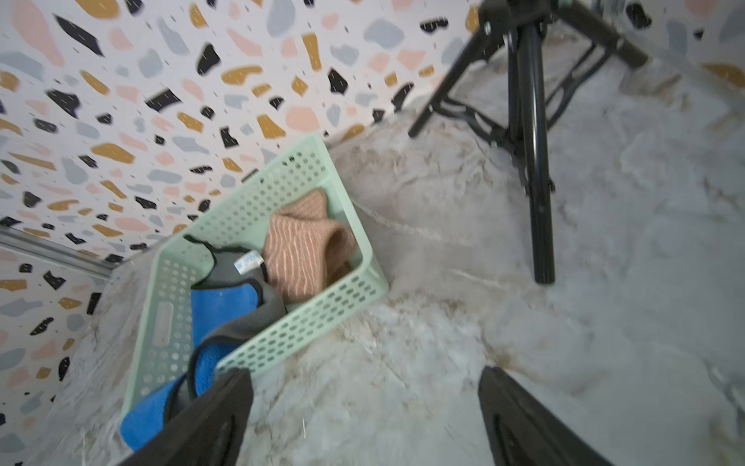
Would a 300 mm advance of the TCP along its approach vector fall short of the orange striped cloth near (306, 238)? Answer yes or no. no
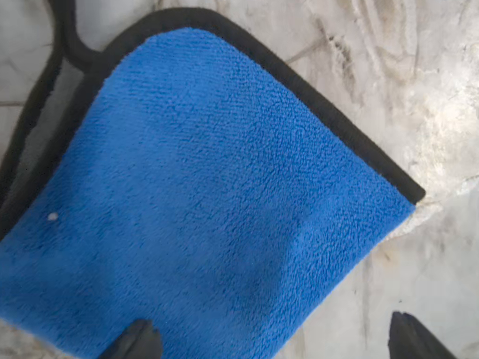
Would a 130 mm advance of the TCP along its approach vector fall short of the blue cloth near (215, 203)? Answer yes or no. no
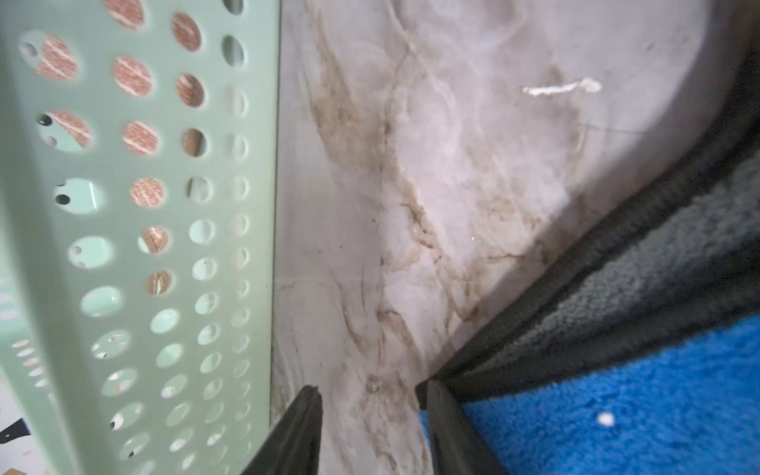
Would a 28 mm advance of the TCP along its approach vector fall short of the mint green basket near (138, 91)? Answer yes or no. no
